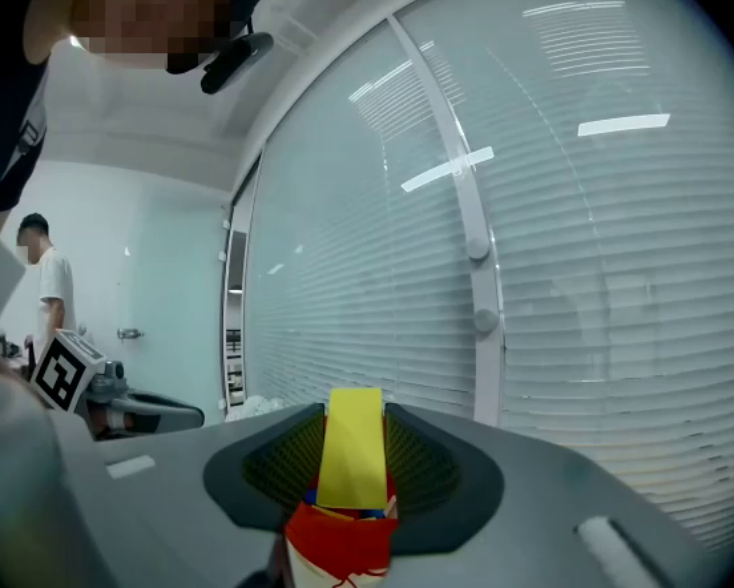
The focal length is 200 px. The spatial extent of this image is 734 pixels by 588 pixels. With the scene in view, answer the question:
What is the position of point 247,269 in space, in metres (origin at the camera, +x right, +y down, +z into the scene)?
(-0.641, -0.140, 0.983)

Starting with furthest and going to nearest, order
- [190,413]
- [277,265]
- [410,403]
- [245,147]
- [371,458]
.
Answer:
[245,147] → [277,265] → [410,403] → [190,413] → [371,458]

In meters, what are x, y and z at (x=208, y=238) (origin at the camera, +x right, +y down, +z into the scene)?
(-1.488, -0.545, 1.559)

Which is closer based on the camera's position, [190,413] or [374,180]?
[190,413]

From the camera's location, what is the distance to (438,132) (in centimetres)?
33.2

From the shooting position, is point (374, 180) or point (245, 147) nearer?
point (374, 180)

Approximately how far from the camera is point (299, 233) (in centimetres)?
63.4

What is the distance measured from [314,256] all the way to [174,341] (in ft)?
5.62

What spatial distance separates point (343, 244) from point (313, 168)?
38.0 centimetres

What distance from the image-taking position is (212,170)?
169.0cm

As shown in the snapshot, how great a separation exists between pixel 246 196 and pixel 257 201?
2.916 ft

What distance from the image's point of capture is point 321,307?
20.35 inches

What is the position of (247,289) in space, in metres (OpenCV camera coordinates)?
(-0.622, -0.031, 0.953)

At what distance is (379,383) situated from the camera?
369mm

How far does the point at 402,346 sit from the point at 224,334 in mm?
1874

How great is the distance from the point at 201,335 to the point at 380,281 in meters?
1.87

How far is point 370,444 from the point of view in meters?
0.09

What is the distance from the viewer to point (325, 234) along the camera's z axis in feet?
1.77

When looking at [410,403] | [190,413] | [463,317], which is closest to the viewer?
[190,413]

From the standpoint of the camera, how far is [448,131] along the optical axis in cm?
30.0

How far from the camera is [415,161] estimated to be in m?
0.37

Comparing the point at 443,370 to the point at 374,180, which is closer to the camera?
the point at 443,370

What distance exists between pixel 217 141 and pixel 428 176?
2.83m
